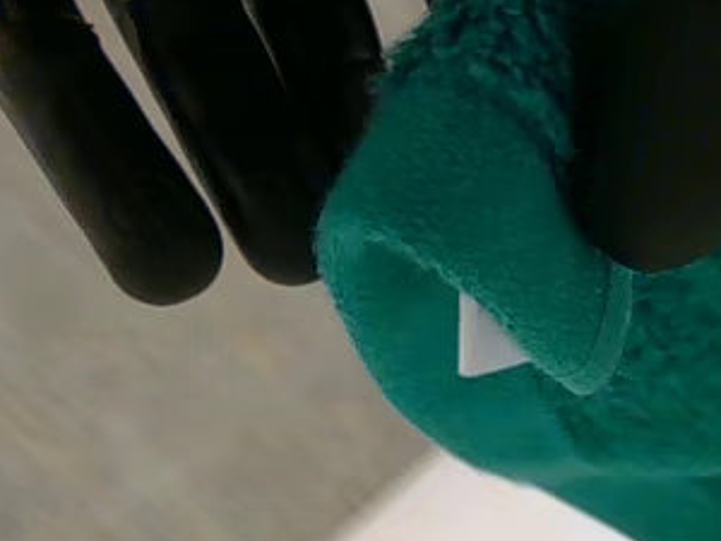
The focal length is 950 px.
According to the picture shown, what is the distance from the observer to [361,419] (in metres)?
0.690

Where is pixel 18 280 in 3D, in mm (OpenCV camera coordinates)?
(-225, 7, 631)

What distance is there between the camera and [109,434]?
0.656 meters

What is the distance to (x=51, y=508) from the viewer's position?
0.655 meters

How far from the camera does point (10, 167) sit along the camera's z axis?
621 millimetres

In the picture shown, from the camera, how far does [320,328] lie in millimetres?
676

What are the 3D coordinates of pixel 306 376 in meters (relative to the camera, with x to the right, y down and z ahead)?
(-0.038, 0.076, 0.678)

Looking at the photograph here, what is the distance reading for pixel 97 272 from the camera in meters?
0.641

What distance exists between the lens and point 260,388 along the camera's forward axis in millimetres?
673

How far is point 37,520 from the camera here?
0.654m

